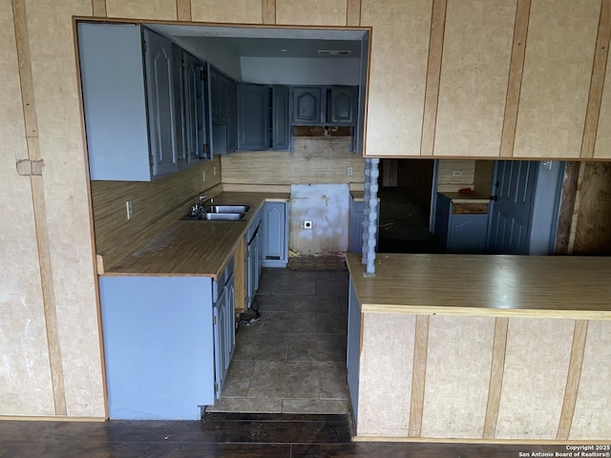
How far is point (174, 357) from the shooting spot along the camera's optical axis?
2438 mm

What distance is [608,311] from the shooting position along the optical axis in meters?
2.07

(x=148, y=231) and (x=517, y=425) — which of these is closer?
(x=517, y=425)

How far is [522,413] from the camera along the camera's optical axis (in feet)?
7.45

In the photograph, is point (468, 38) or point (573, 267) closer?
point (468, 38)

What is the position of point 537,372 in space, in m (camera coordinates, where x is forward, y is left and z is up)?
(2.21, -1.19, -0.73)

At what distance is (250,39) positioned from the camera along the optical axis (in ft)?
13.6

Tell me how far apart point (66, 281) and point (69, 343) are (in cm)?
35

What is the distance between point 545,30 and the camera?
2.03 meters

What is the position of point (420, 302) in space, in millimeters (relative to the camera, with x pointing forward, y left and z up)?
(2123, -565, -363)

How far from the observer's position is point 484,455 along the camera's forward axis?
7.34 feet

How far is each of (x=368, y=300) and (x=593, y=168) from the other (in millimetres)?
2599

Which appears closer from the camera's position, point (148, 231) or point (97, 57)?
point (97, 57)

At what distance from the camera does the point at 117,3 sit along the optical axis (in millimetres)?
2014

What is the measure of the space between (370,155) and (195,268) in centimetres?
115

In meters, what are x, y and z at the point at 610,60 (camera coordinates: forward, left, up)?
(2.06, -1.45, 0.80)

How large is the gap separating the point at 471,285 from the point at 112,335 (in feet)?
6.50

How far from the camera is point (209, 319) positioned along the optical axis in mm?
2385

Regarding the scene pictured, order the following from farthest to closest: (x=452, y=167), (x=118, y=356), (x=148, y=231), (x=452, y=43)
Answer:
1. (x=452, y=167)
2. (x=148, y=231)
3. (x=118, y=356)
4. (x=452, y=43)

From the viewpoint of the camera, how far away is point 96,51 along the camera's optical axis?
2088 millimetres

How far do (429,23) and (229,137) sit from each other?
2718 mm

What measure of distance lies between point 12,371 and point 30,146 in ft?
4.10

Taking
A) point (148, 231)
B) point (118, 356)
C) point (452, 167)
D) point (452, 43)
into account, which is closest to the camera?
point (452, 43)
